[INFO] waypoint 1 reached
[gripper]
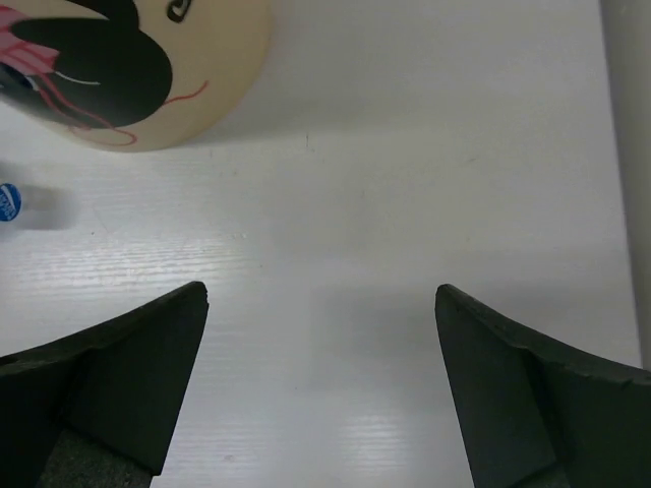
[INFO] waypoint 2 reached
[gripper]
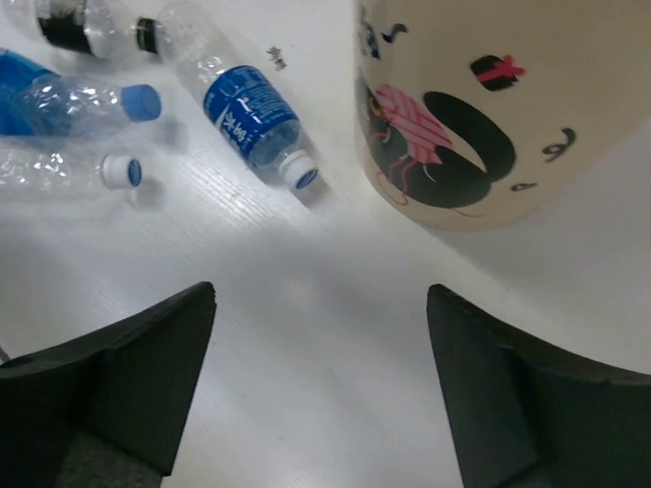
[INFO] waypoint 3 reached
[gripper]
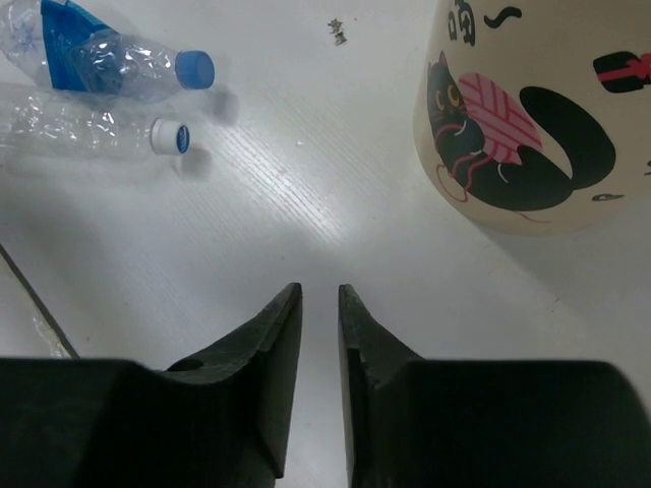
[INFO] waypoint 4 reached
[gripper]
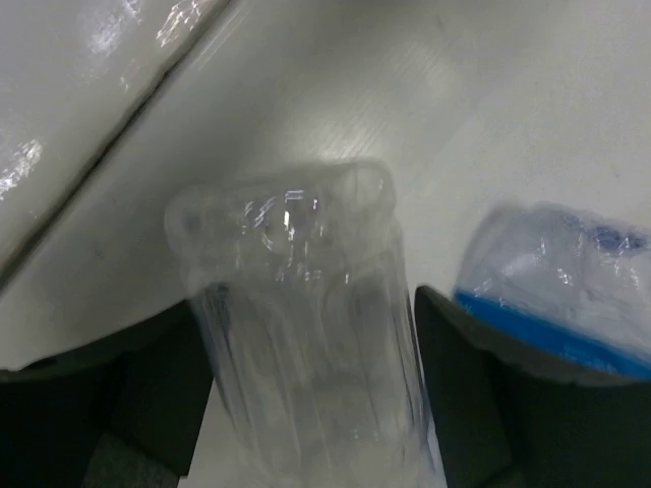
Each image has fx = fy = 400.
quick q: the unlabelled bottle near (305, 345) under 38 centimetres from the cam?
yes
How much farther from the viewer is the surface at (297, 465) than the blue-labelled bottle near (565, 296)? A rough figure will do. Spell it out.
three centimetres
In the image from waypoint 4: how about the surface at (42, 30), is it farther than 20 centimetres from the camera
no
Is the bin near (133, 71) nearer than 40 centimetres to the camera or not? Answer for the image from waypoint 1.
yes
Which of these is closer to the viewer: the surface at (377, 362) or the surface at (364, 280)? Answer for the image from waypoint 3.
the surface at (377, 362)
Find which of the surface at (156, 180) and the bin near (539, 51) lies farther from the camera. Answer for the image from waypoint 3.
the surface at (156, 180)
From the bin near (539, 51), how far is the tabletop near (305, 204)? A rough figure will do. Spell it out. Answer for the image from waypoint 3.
twenty-four centimetres
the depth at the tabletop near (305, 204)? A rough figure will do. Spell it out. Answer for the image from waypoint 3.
thirty-six centimetres
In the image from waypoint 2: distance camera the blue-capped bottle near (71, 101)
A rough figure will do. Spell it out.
thirty-six centimetres
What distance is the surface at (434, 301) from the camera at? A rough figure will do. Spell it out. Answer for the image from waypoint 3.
thirty-four centimetres
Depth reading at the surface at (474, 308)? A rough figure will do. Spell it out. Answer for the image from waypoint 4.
sixteen centimetres
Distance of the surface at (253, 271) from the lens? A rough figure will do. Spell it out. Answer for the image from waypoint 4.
fifteen centimetres
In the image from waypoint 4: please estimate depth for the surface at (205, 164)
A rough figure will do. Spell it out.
fourteen centimetres
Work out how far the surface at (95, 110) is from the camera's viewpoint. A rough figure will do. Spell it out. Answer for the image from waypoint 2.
thirty-seven centimetres
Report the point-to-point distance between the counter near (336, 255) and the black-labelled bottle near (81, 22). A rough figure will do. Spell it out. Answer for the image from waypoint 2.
thirty-three centimetres
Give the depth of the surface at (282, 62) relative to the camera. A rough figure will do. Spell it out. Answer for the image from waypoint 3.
thirty-nine centimetres
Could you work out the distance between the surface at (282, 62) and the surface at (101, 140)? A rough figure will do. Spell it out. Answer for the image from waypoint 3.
nineteen centimetres
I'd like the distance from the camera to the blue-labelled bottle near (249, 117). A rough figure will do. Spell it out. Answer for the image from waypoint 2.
thirty-three centimetres
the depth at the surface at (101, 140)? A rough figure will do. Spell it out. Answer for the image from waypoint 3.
thirty-seven centimetres
